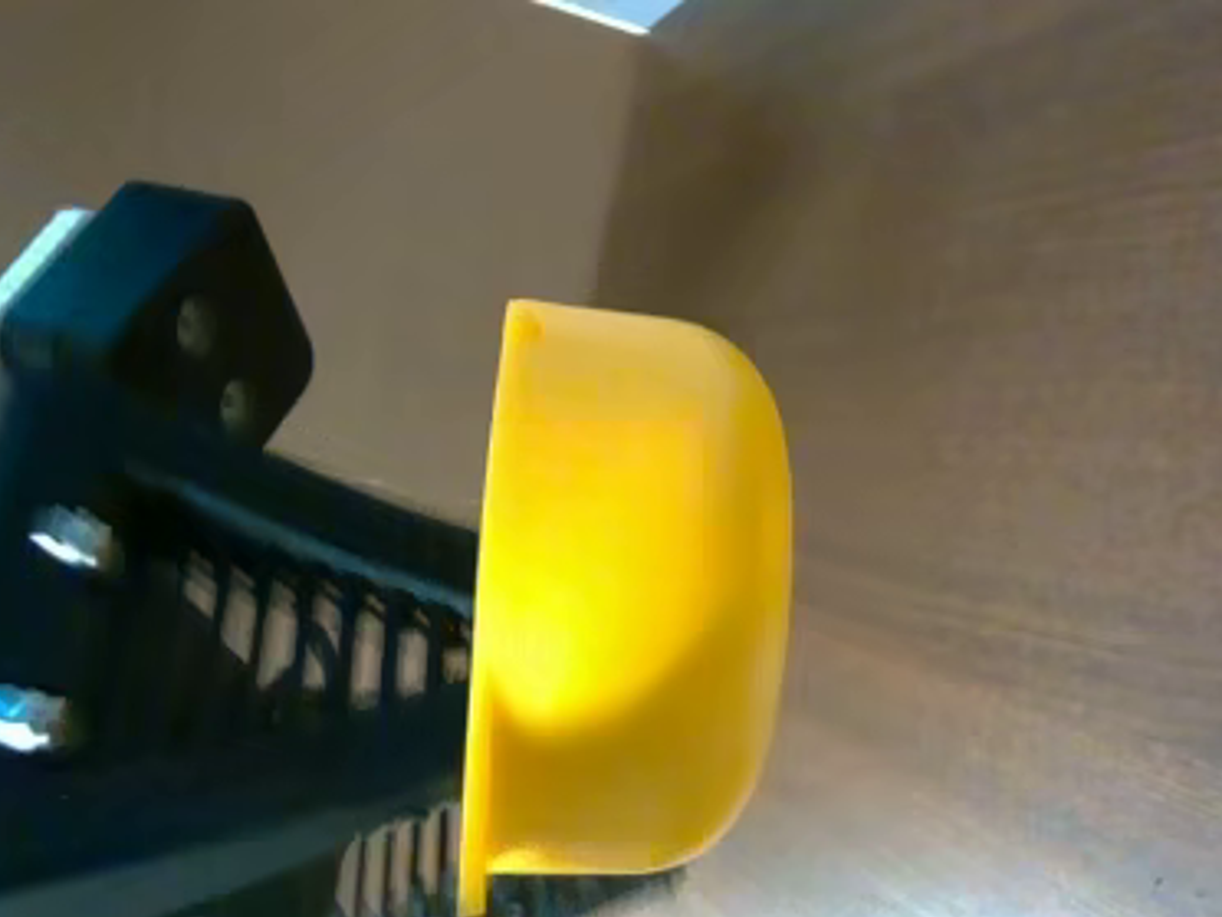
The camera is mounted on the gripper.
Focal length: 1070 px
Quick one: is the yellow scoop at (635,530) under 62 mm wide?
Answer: yes
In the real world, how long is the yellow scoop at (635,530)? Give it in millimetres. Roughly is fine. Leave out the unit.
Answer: 54
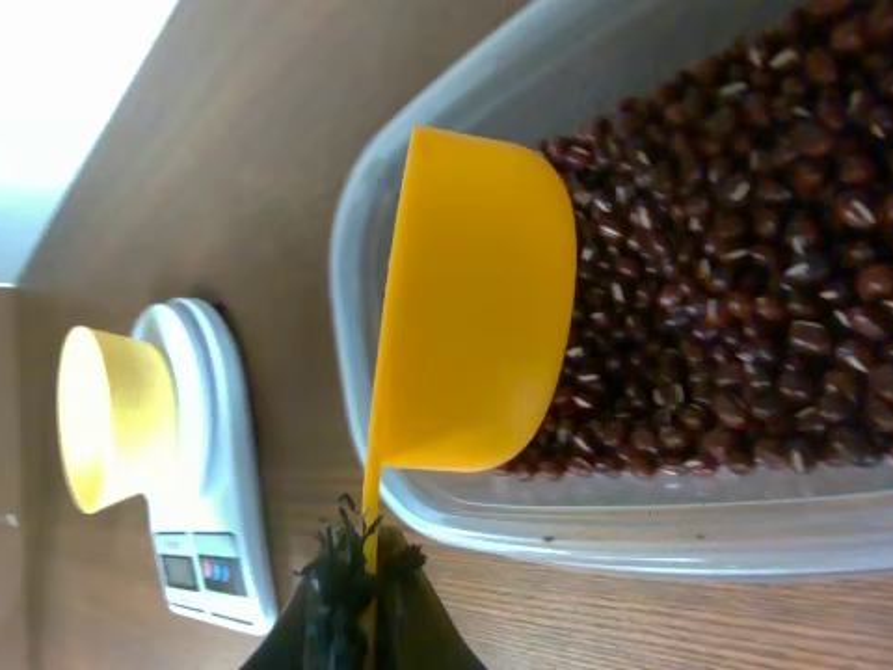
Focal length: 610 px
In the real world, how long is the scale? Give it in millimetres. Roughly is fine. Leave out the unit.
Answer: 220
